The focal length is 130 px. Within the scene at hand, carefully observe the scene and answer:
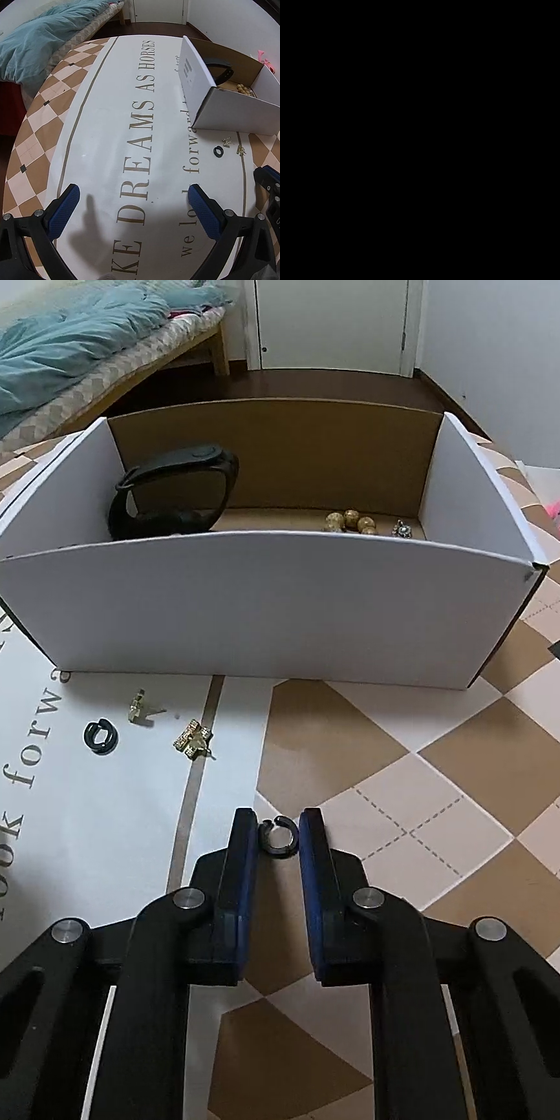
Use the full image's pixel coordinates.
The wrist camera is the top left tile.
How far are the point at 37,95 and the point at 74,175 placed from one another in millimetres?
206

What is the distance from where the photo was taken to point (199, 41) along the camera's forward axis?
0.143 metres

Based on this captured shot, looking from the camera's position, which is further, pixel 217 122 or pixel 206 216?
pixel 217 122

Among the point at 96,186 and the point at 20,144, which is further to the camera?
the point at 20,144

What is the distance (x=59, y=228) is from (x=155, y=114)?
156 mm

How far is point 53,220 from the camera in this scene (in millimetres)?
56

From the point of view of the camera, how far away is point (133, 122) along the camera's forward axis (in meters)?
0.161

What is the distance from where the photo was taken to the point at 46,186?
12.8 centimetres

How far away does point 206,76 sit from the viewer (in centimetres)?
9.7

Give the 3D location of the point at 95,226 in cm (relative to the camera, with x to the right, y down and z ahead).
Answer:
(-4.5, 8.9, 11.0)

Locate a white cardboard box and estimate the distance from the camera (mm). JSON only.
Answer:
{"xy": [240, 112], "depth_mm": 112}

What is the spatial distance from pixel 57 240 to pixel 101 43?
420mm

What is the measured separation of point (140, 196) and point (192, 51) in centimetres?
17.1

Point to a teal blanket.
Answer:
(24, 54)

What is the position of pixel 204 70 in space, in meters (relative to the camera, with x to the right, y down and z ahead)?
(0.061, -0.066, 0.101)

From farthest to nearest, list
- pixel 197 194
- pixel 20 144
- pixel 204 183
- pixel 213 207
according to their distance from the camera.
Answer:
pixel 20 144 > pixel 204 183 > pixel 197 194 > pixel 213 207

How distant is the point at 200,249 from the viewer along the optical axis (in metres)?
0.094

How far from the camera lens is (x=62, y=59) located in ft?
0.850

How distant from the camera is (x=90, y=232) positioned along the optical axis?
0.348 feet
